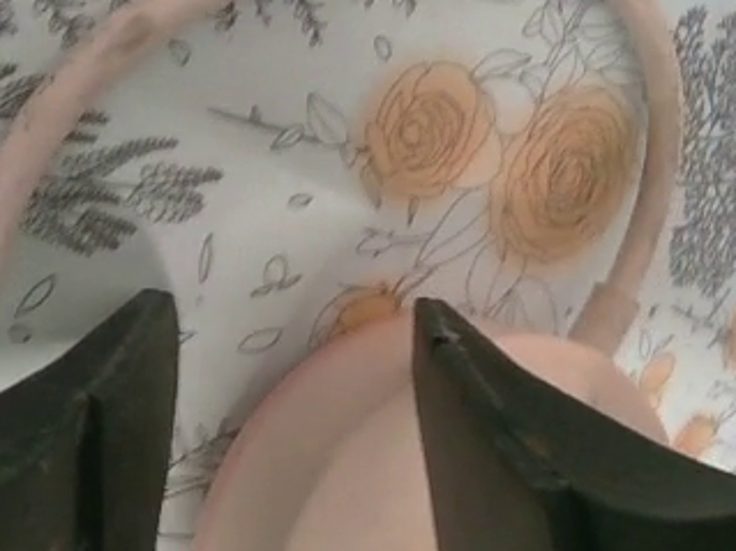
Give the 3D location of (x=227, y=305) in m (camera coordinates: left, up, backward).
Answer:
(0.025, -0.005, -0.159)

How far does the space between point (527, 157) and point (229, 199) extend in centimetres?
6.7

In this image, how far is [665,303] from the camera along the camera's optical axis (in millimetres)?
237

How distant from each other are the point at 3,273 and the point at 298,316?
0.057 m

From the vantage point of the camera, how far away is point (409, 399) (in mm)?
149

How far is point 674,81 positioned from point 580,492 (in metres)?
0.152

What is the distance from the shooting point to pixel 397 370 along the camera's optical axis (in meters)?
0.154

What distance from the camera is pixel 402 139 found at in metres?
0.165

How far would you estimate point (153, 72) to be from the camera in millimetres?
132

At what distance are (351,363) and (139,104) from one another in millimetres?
59

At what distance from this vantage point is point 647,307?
23.3cm

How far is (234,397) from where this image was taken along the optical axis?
6.65 inches

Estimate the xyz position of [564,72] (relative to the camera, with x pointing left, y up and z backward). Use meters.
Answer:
(-0.039, 0.041, -0.181)

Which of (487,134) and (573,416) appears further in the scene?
(487,134)

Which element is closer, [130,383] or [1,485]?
[1,485]

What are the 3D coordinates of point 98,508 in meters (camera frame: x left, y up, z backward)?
(0.029, -0.025, -0.096)

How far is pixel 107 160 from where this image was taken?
13.4 centimetres

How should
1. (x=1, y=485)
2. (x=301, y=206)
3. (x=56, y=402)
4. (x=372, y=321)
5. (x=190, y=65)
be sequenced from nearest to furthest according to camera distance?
1. (x=1, y=485)
2. (x=56, y=402)
3. (x=190, y=65)
4. (x=301, y=206)
5. (x=372, y=321)

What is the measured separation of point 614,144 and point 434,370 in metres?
0.097

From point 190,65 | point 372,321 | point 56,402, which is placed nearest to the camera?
point 56,402

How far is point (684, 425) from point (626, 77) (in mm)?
118

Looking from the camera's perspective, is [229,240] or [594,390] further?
[594,390]

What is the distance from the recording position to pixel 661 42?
0.194 metres
